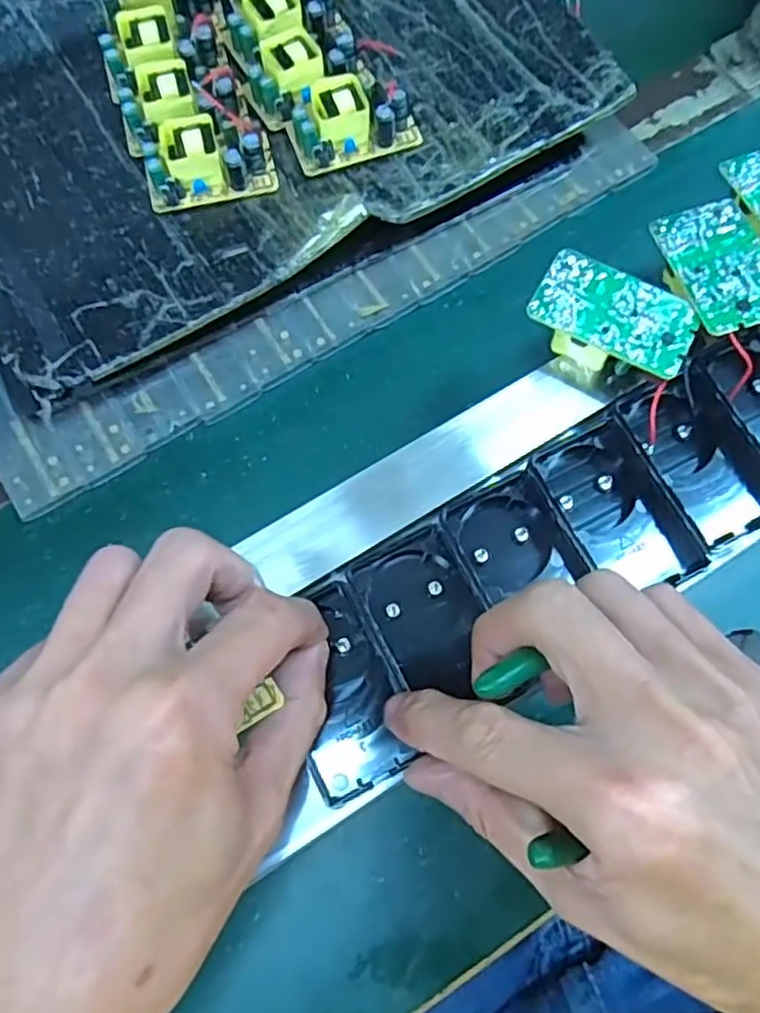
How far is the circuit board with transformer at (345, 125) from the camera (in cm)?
35.4
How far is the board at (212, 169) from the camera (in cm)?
34.5
